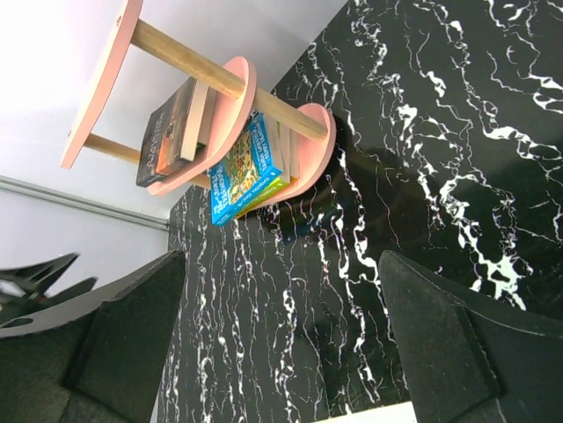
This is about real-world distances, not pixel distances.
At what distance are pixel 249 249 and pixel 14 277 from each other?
400 millimetres

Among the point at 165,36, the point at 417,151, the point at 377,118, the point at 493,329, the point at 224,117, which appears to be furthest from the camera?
the point at 377,118

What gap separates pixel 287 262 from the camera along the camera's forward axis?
61.1 cm

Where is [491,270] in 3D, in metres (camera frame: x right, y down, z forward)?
(0.212, 0.056, 0.350)

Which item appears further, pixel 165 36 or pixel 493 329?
pixel 165 36

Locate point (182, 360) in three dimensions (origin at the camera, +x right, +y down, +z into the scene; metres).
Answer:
(-0.245, 0.348, 0.820)

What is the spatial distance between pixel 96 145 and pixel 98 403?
2.264ft

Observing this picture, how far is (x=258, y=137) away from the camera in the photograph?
61.1 cm

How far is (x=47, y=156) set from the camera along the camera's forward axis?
91.8 cm

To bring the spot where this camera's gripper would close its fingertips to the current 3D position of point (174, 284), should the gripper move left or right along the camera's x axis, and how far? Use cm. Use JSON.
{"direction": "left", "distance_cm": 4.2}

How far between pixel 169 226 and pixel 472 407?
1.159m

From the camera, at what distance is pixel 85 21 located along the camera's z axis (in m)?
0.655

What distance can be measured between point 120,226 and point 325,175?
0.817 metres

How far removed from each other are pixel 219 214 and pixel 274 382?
1.015 feet

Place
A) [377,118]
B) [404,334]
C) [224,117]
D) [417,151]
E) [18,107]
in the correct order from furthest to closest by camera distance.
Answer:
[18,107] > [377,118] > [224,117] > [417,151] > [404,334]

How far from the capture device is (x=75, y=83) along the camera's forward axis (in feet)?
2.483

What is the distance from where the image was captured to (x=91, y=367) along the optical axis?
79 millimetres

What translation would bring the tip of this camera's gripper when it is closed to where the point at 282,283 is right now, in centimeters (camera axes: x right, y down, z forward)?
(-0.2, 10.0, 45.8)

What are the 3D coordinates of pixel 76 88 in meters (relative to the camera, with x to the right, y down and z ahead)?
(-0.469, -0.285, 0.767)

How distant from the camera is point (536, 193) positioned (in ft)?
1.105

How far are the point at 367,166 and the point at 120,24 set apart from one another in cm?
36.8

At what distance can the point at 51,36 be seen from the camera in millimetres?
668

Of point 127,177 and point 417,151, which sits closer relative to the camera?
point 417,151

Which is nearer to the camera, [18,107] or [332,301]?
[332,301]

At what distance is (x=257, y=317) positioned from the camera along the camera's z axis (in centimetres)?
63.5

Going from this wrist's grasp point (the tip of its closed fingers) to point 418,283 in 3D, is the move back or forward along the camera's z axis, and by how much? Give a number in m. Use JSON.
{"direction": "back", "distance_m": 0.043}

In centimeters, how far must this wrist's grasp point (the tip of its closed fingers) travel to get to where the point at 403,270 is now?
5.2
